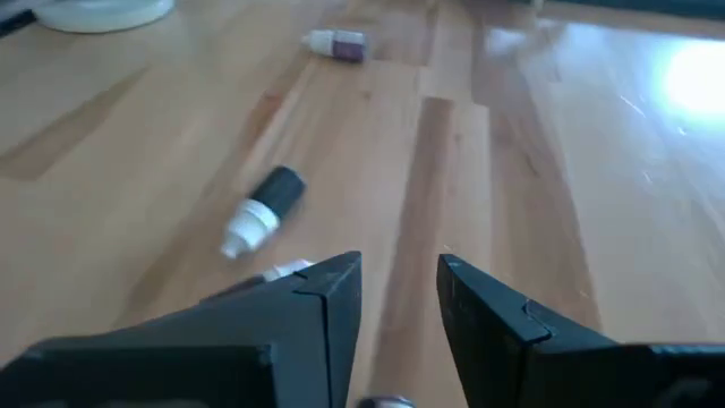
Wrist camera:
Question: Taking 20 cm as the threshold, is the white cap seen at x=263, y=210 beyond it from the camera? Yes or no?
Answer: no

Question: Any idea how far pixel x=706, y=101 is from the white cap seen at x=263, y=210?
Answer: 33.3 cm

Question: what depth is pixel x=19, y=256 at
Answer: 15.7 cm

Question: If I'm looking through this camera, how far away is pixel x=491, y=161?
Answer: 21.7 cm

